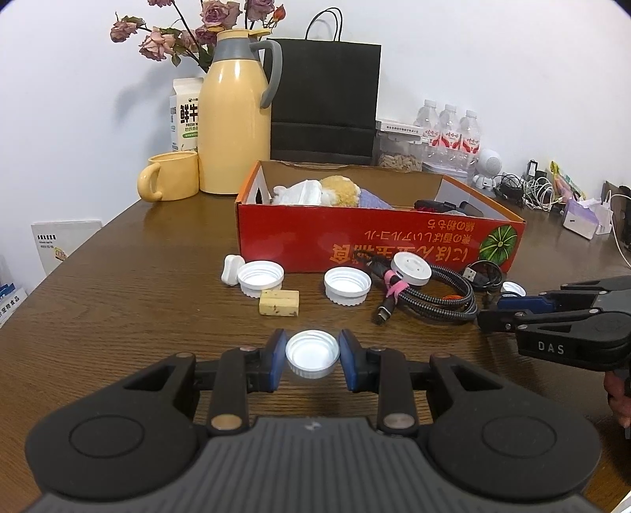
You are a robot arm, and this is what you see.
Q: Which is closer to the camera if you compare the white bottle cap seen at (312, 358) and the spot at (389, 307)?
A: the white bottle cap seen at (312, 358)
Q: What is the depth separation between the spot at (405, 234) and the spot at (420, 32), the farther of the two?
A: 27.9 cm
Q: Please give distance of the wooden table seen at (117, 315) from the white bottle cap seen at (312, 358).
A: 18.7 cm
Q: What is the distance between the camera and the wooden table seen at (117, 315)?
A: 21.1 cm
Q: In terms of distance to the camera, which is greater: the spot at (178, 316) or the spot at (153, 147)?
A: the spot at (153, 147)
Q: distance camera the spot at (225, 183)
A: 49.1 cm
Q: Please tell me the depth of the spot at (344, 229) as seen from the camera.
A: 26.5 cm
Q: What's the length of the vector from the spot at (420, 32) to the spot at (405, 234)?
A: 66.6 cm
